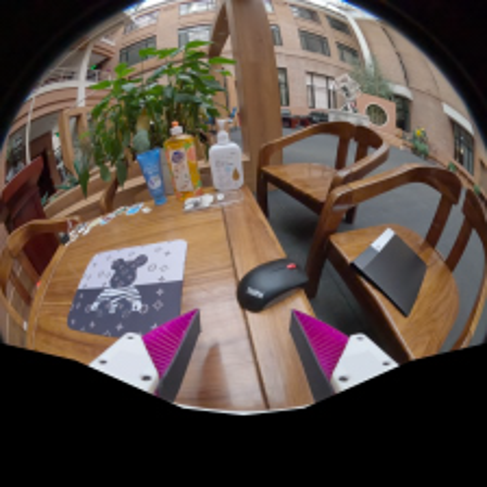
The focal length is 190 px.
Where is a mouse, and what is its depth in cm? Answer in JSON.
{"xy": [268, 283], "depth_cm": 23.3}
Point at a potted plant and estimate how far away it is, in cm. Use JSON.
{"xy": [135, 109], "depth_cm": 58.0}
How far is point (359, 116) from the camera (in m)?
3.565
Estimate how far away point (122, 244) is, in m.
0.375
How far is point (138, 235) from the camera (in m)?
0.395
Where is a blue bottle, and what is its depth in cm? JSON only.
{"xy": [148, 161], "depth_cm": 43.2}
